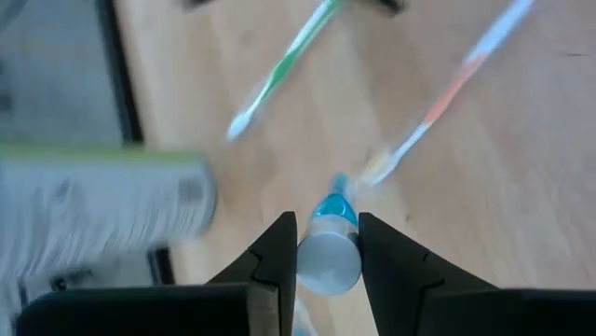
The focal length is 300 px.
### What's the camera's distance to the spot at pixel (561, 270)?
The spot at pixel (561, 270) sits about 19.7 centimeters away.

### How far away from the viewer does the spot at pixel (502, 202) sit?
Estimated at 21.2 centimeters.

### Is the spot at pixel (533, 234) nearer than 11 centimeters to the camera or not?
no

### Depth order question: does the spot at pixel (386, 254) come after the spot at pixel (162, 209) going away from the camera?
no

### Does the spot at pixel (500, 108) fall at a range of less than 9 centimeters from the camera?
no

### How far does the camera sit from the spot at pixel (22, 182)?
The depth is 19.2 centimeters.

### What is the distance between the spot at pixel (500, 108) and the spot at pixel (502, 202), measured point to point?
My estimate is 6.6 centimeters.

